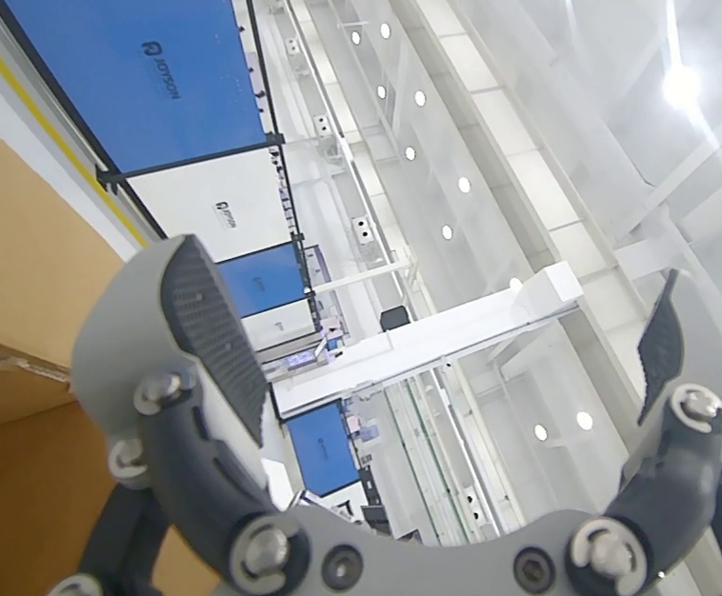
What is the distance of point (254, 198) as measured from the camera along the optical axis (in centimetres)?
342.7

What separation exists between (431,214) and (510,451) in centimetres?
403.4

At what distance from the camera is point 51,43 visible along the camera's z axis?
6.892 ft

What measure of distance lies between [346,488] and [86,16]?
19.490ft

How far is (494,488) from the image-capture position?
22.502ft

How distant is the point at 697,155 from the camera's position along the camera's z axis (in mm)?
3727

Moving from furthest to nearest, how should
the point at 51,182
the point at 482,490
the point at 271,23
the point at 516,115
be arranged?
the point at 271,23, the point at 482,490, the point at 516,115, the point at 51,182

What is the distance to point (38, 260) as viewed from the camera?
0.35 m

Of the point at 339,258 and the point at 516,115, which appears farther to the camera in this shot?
the point at 339,258

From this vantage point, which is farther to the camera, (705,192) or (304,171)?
(304,171)

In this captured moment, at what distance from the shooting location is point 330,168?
25.257 ft

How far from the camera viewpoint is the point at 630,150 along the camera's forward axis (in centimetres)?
447.6

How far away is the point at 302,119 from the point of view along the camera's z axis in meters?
7.71

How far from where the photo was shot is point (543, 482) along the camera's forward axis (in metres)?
6.75

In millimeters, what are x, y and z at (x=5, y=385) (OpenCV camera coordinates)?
(-257, 62, 369)

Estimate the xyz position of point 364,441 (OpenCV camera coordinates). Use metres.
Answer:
(0.077, 2.252, 7.520)

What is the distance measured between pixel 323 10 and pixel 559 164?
606.3 cm

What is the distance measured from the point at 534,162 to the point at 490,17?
6.871ft

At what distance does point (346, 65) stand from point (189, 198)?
6.48 metres

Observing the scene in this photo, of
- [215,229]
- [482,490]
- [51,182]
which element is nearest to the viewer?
[51,182]

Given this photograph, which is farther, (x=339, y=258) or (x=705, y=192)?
(x=339, y=258)

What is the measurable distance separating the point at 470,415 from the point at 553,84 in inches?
200.59

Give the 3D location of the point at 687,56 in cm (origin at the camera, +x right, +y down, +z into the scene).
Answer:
(299.3, -222.9, 354.8)
